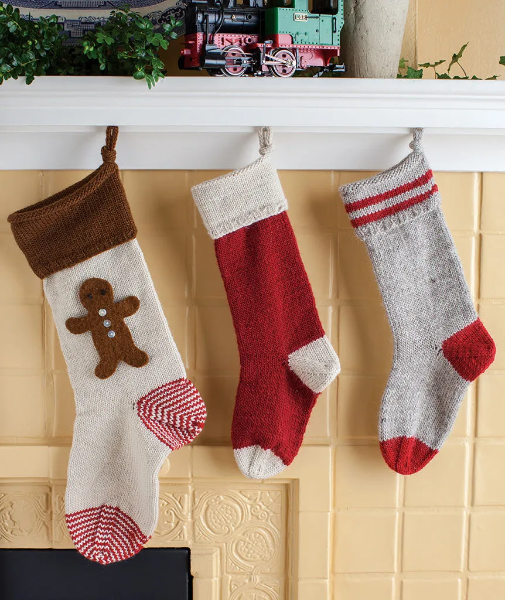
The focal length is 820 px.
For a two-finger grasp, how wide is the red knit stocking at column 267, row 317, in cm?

12.5cm

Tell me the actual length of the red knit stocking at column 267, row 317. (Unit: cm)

49.3cm

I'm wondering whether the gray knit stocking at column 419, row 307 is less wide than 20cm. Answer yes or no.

Yes

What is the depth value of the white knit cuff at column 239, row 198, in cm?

120.7cm

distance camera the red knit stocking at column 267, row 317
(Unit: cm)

123.8cm

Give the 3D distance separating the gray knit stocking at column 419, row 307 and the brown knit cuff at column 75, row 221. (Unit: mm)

537mm

